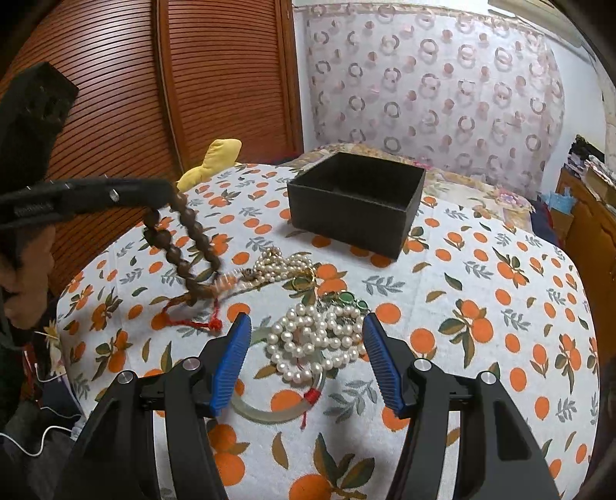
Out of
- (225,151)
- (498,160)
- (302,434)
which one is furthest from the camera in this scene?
(498,160)

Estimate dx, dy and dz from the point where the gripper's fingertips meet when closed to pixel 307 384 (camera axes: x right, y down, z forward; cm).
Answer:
(0.0, 4.7, 1.5)

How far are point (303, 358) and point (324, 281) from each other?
81 mm

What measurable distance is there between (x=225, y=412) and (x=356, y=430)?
0.09m

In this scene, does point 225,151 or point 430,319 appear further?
point 225,151

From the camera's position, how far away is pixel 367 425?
0.12 metres

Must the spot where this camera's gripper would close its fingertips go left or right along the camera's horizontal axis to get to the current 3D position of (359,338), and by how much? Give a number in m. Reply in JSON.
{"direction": "right", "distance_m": 0.037}

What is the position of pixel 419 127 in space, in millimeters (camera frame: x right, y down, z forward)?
(945, -1104, 1606)

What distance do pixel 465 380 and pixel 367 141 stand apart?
2245mm

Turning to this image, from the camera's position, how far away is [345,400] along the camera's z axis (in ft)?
0.43

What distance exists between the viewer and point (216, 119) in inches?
32.44

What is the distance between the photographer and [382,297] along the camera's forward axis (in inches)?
7.60

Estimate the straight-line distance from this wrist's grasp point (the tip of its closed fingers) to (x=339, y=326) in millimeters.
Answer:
48

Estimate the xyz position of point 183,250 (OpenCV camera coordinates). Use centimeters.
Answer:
(-15.3, -1.0, 26.5)

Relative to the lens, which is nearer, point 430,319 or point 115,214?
point 430,319

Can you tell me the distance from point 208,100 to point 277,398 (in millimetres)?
1035

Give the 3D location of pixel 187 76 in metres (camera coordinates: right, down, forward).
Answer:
(-0.454, -0.697, 0.612)

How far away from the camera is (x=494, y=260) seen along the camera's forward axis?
8.29 inches

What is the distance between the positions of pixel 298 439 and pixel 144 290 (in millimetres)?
217

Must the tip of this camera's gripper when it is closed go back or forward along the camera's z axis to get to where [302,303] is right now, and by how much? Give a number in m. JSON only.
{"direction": "forward", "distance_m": 0.066}

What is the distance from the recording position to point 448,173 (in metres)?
1.08

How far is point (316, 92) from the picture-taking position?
73.12 inches

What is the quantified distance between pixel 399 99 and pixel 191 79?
164.3 cm

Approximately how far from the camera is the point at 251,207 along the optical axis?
328mm

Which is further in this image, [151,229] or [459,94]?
[459,94]

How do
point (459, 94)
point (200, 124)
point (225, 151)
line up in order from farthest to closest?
point (459, 94), point (200, 124), point (225, 151)

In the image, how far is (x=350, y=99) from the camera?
5.741 ft
